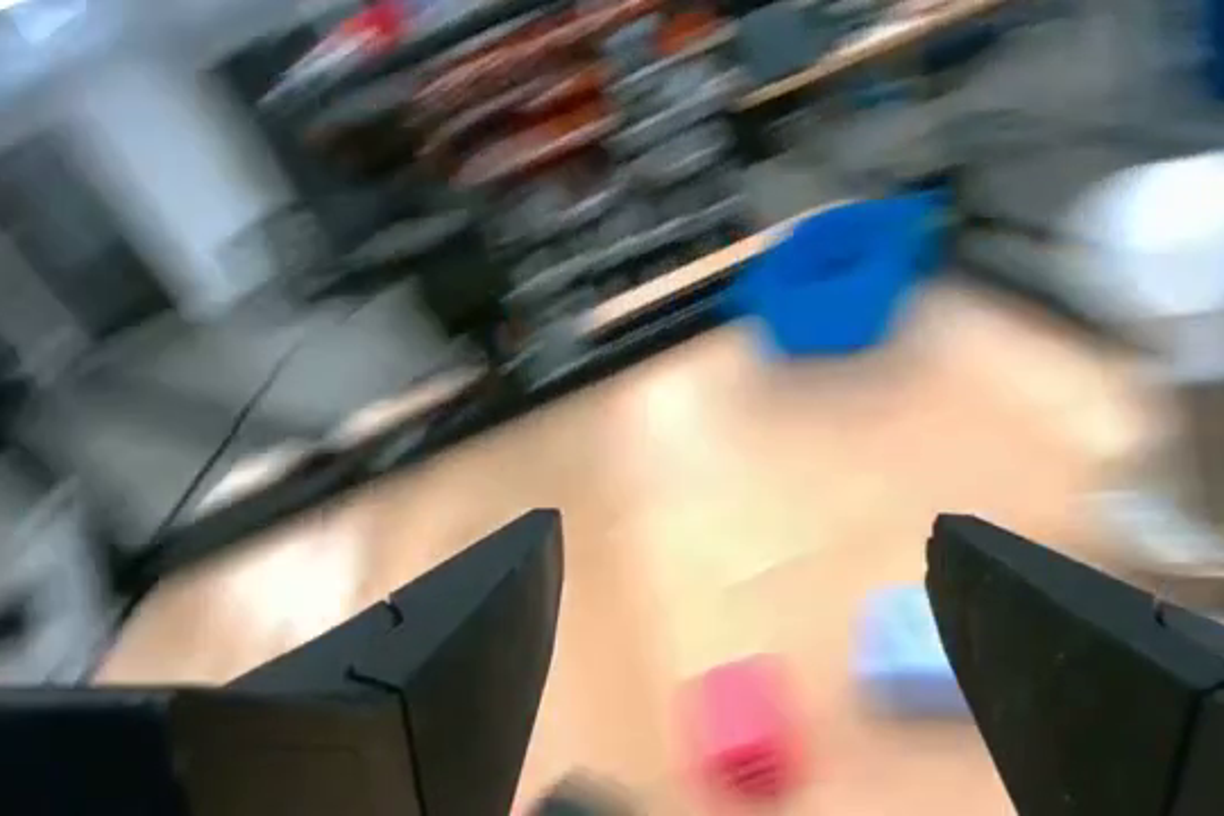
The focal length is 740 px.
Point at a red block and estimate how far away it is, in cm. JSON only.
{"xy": [744, 726], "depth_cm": 26.6}
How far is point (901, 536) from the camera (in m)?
0.362
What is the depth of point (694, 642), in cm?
35.4
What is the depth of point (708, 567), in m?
0.395
